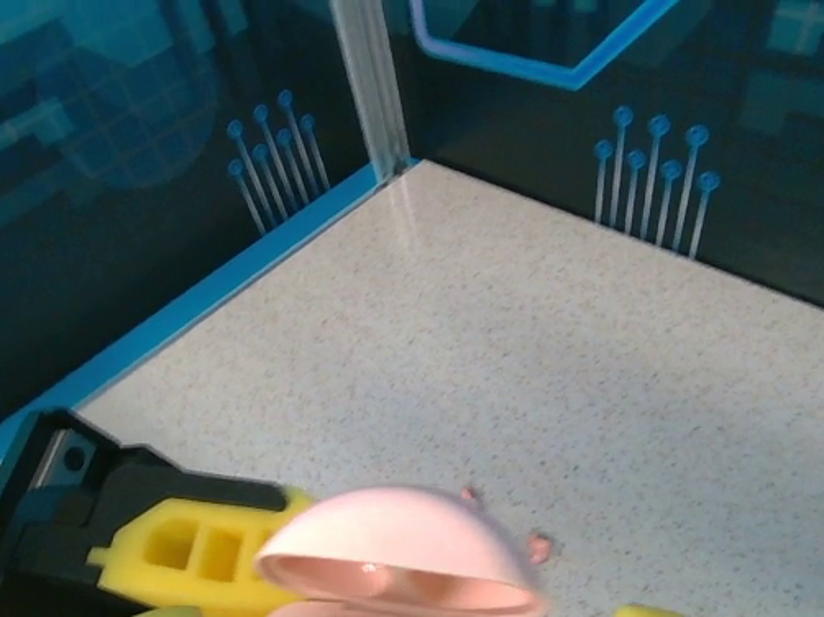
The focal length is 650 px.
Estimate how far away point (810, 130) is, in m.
0.49
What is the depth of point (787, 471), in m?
0.48
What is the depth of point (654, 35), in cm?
53.2
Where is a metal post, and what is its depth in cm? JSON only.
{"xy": [371, 82], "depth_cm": 79.7}
